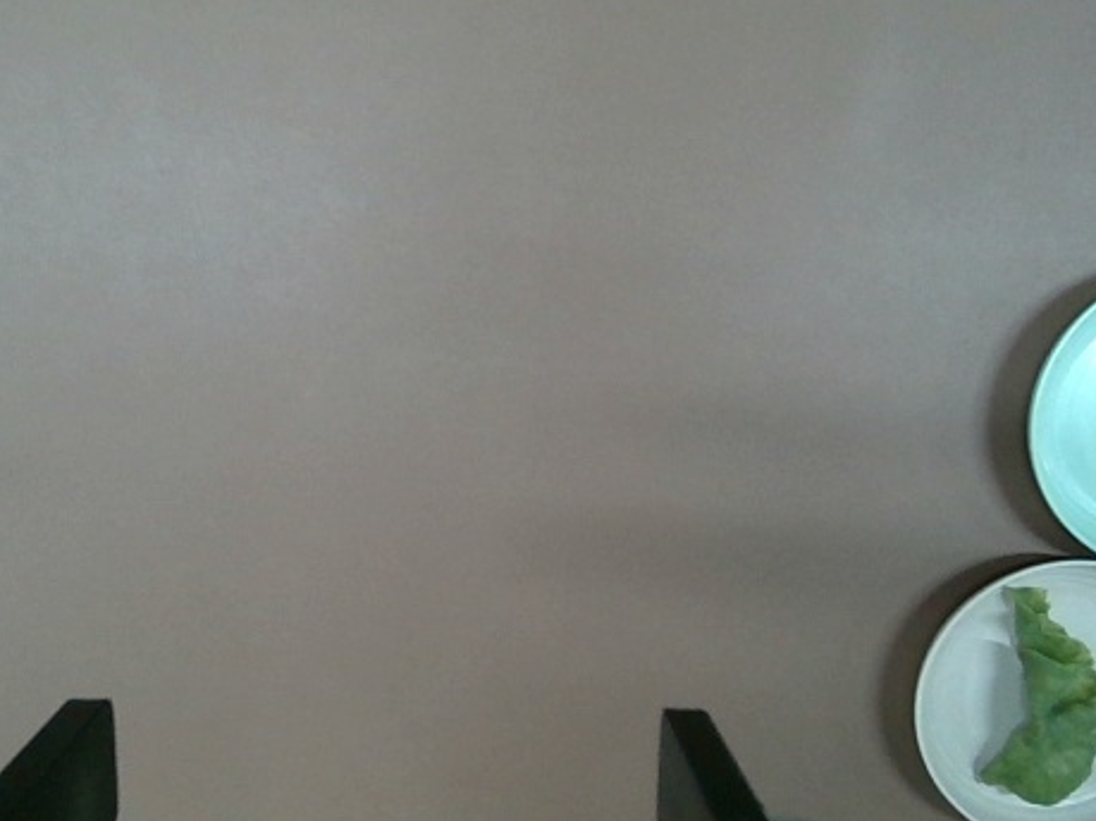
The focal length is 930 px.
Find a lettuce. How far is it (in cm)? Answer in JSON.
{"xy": [1054, 702], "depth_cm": 59.6}
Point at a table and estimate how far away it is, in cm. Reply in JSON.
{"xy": [388, 788], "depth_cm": 64.2}
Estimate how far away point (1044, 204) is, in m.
0.583
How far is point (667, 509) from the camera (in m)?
0.613
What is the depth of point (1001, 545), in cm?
61.1
